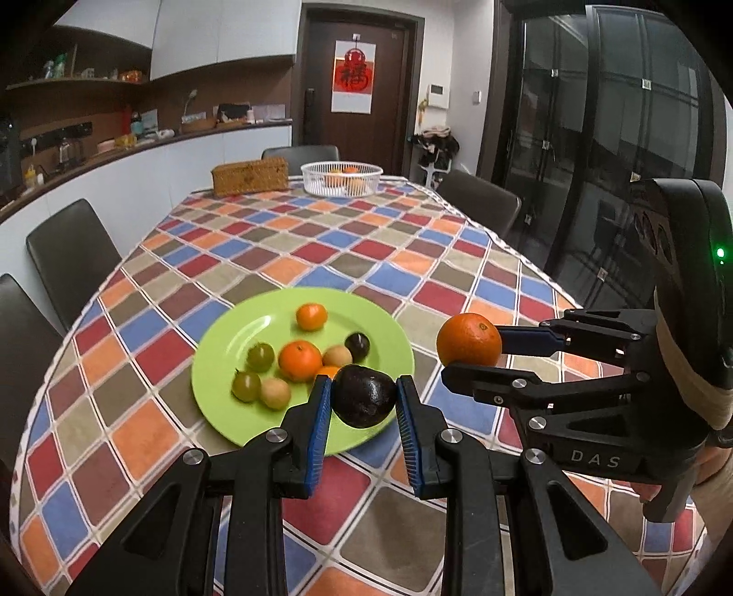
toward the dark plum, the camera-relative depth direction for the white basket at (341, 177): closer
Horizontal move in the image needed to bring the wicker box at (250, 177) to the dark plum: right.
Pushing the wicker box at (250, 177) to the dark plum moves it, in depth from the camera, closer
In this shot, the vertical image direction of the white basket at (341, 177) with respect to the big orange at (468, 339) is up.
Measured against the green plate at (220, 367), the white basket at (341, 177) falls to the right in the image.
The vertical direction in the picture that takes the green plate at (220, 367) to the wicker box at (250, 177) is up.
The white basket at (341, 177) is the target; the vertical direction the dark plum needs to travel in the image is up.
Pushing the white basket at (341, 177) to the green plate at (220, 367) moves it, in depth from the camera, closer
